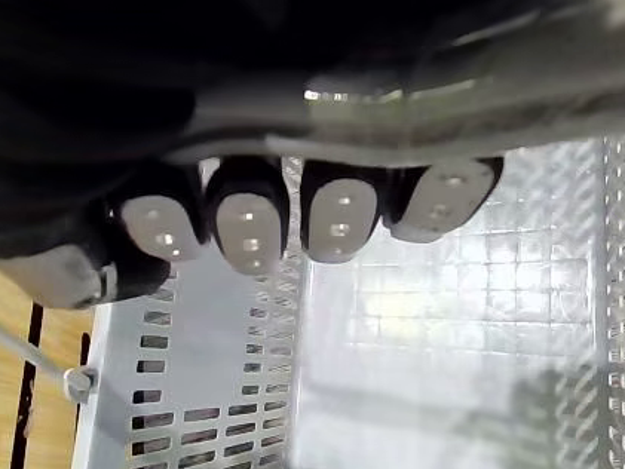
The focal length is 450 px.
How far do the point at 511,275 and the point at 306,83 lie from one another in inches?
11.30

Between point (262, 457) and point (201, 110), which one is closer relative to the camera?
point (201, 110)

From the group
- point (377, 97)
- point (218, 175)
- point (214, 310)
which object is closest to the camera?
point (377, 97)

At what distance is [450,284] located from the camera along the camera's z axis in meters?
0.324

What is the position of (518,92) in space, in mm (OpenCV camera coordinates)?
(22, -15, 55)

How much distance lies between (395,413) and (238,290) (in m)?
0.143

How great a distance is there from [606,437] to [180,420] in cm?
24.1

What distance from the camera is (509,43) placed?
0.054 m

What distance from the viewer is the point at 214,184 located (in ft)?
0.272

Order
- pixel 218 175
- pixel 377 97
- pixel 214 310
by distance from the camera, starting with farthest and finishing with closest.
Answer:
pixel 214 310 → pixel 218 175 → pixel 377 97

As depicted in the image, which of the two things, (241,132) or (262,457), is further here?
(262,457)

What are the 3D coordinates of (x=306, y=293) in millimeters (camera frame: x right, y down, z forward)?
(-5, 47, 362)

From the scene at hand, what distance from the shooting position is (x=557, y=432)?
11.13 inches

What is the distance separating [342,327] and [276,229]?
27.0 centimetres

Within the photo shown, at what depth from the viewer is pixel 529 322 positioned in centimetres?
30.3

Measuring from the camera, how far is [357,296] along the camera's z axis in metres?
0.348

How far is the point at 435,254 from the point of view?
12.99 inches

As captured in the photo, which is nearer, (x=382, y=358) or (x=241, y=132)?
(x=241, y=132)

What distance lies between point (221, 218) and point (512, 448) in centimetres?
28.3

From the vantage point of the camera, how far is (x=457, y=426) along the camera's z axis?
30.3 centimetres

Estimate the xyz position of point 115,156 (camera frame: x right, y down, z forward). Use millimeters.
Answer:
(-27, -11, 59)

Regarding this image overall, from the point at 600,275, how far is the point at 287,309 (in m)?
0.195

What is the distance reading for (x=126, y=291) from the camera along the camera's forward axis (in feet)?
0.312
